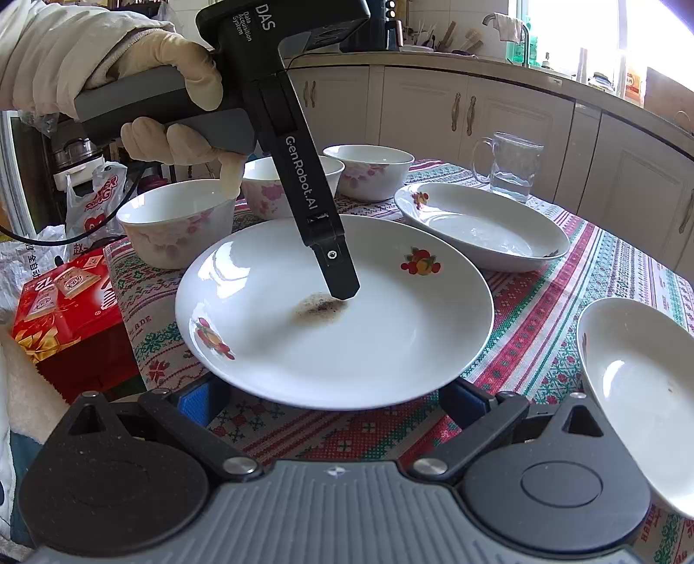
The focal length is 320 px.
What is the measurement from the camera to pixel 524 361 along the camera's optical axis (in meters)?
0.174

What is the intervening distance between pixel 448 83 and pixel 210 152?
107.4cm

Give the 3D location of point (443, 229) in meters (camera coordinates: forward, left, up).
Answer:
(0.315, -0.109, 0.071)

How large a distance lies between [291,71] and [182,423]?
182.5 centimetres

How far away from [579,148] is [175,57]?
1008mm

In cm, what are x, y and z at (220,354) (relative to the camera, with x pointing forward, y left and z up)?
(13.2, 5.0, -2.4)

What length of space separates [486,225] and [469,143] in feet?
2.640

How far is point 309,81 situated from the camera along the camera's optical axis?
1.344m

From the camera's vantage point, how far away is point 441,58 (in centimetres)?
82.4

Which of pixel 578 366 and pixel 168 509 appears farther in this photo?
pixel 578 366

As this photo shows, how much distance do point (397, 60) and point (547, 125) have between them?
0.600m

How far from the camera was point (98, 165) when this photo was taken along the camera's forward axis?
0.929m

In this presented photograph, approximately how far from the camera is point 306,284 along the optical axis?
0.192m

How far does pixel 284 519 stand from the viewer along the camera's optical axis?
0.142 feet

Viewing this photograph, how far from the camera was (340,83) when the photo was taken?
1.225 meters

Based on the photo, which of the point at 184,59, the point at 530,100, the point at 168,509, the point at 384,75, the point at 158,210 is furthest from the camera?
the point at 384,75

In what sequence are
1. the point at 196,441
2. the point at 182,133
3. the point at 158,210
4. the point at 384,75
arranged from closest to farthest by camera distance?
the point at 196,441, the point at 182,133, the point at 158,210, the point at 384,75

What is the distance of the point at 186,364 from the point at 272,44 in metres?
0.173

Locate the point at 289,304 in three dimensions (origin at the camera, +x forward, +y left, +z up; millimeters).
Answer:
(180, 27, -3)

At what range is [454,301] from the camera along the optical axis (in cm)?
16.9

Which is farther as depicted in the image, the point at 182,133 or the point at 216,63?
the point at 182,133

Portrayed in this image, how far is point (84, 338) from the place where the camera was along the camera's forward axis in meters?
0.328

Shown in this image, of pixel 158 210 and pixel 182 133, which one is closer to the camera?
pixel 182 133
